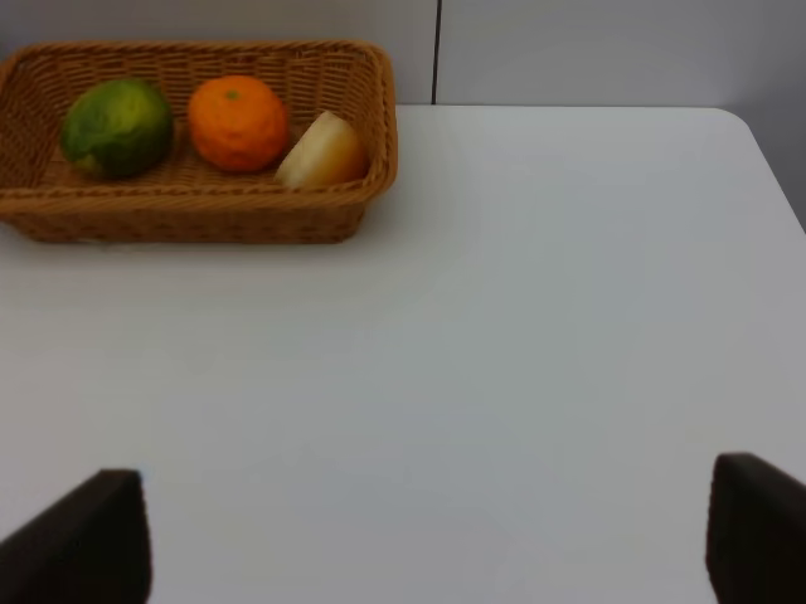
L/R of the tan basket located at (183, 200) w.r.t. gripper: left
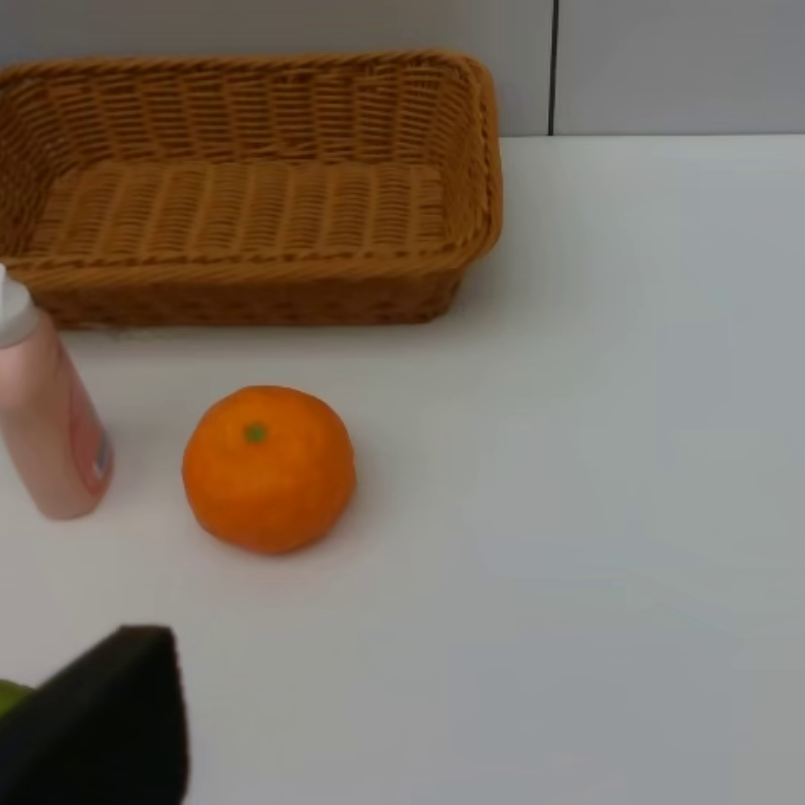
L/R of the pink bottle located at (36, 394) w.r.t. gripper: left
